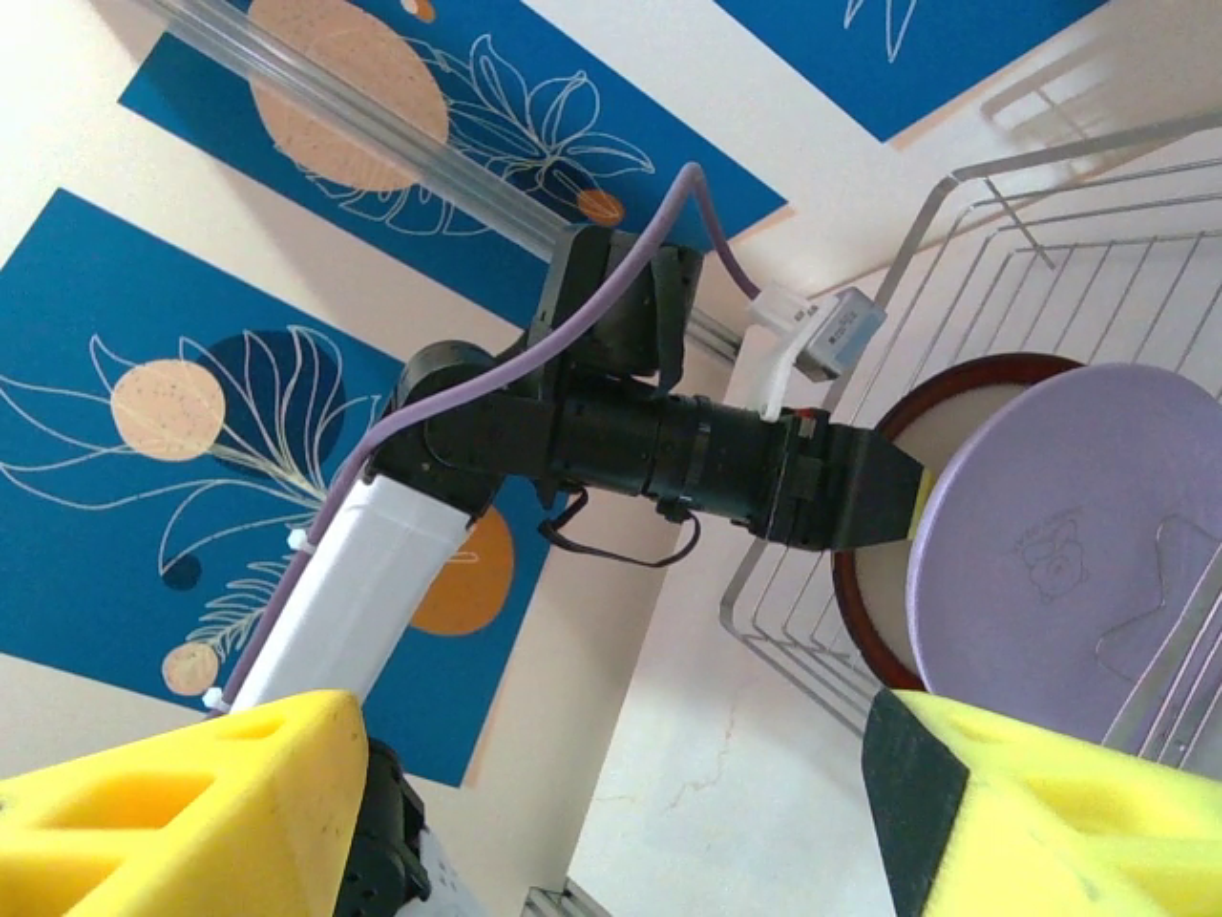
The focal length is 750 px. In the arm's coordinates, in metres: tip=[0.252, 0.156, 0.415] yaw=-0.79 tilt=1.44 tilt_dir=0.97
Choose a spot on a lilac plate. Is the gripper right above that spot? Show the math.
Lilac plate: at (1062, 545)
Where the gripper would land: right of the image
Offset right in the image ≈ -0.014 m
Offset up in the image ≈ 0.182 m
Image right, in the arm's axes = (cos(yaw), sin(yaw)) = (cos(-0.79), sin(-0.79)) = (0.704, -0.710)
Image up, in the arm's axes = (-sin(yaw), cos(yaw)) = (0.710, 0.704)
Move = offset right × image right + offset up × image up = -0.014 × (0.704, -0.710) + 0.182 × (0.710, 0.704) = (0.119, 0.138) m
Goal = tip + move = (0.252, 0.156) + (0.119, 0.138) = (0.371, 0.294) m
Distance to move = √(0.119² + 0.138²) = 0.182 m
Lined up (within 0.02 m)? 0.182 ≥ 0.02, so no
